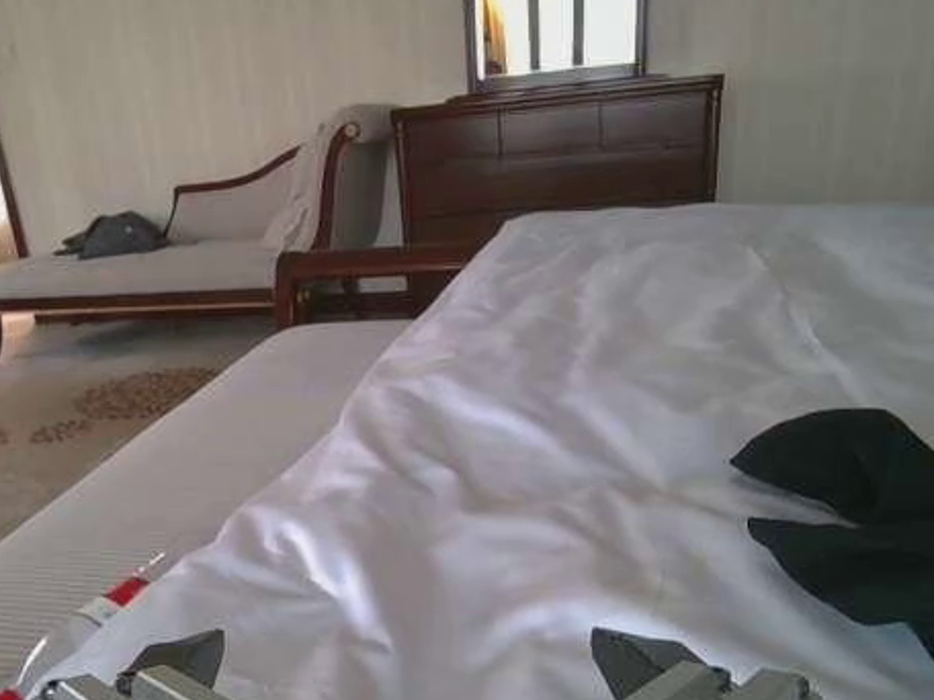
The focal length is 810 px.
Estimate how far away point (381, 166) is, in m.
3.22
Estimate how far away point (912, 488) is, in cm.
35.4
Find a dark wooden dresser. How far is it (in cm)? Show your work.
Pixel: (611, 144)
Edge pixels: (400, 176), (718, 144)
Span in the image = sqrt((718 - 400)**2 + (176 - 144)**2) = 320 px
True span ~ 113.8 cm
Distance = focal length * true span / span in the image = 810 * 113.8 / 320 = 288.1 cm
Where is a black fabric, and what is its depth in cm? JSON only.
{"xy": [119, 234], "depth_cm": 366.1}
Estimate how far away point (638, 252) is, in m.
1.15
